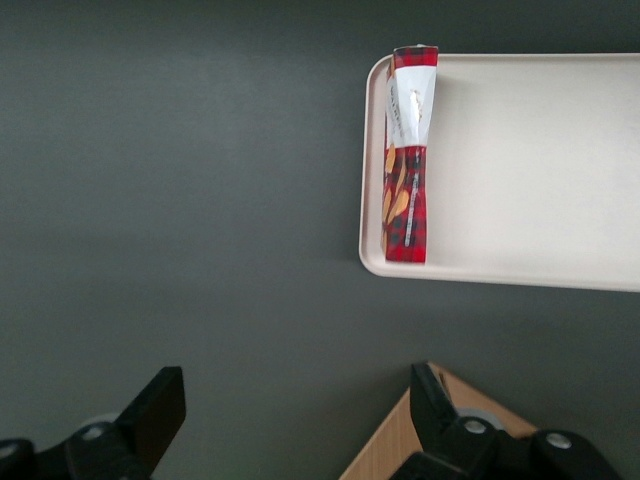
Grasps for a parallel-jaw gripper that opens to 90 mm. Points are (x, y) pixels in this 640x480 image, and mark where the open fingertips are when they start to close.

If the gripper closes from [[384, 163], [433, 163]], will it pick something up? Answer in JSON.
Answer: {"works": true}

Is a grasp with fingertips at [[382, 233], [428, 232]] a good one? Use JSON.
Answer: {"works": false, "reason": "off_balance"}

